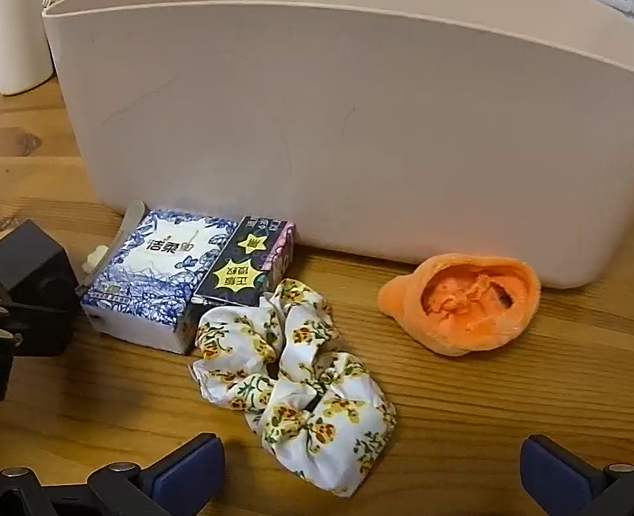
<question>If I'm looking through this camera, how far away is the blue-and-white tissue pack at (152,278)?</question>
<answer>Around 19.2 cm</answer>
<question>If I'm looking through this camera, how far away is the black box at (31,265)?</question>
<answer>Around 18.5 cm</answer>
<question>If I'm looking through this camera, how far away is the point at (552,40)?</question>
<answer>Around 29.4 cm</answer>
<question>If I'm looking through this camera, how far away is the orange cloth at (463,301)?</question>
<answer>Around 19.3 cm</answer>
<question>If I'm looking through this camera, how far away is the small black carton at (246,265)?</question>
<answer>Around 19.4 cm</answer>
